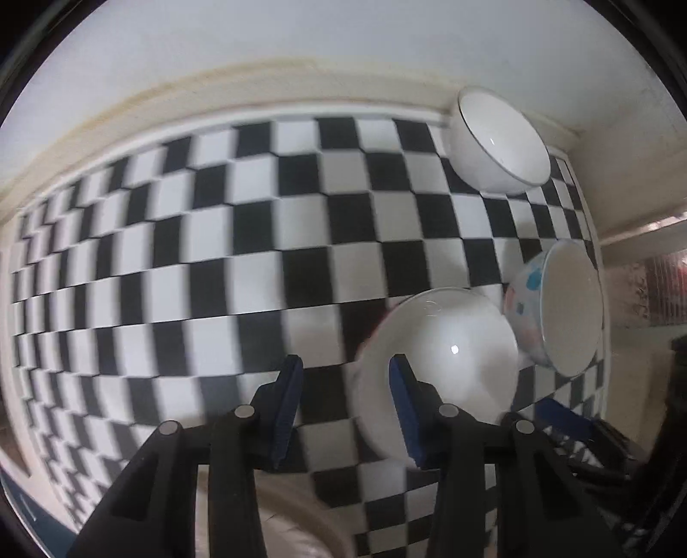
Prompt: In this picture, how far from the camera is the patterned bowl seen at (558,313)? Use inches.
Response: 5.6 inches.

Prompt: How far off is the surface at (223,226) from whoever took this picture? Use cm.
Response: 17.6 centimetres.

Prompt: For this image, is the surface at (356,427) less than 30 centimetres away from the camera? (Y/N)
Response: Y.

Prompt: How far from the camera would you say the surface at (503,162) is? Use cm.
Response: 22.1 centimetres.

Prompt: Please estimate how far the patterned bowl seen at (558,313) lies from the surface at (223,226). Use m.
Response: 0.252 metres.

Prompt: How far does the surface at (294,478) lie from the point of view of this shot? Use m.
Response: 0.160 metres.

